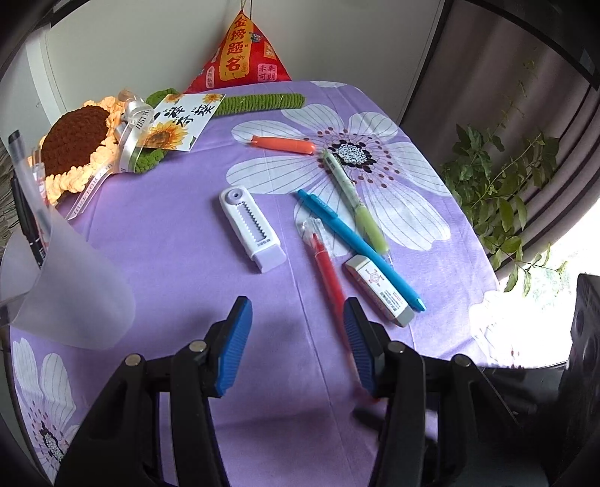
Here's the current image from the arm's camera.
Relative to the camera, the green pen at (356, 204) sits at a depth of 192 mm.
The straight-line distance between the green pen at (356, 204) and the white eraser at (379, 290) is 78 mm.
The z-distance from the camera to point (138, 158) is 173 mm.
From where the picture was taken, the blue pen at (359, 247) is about 174 mm away.
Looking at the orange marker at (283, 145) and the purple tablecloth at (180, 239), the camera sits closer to the purple tablecloth.
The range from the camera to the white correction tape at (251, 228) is 163 mm.
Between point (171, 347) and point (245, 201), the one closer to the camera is point (171, 347).
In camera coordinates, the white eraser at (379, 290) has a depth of 154 mm.
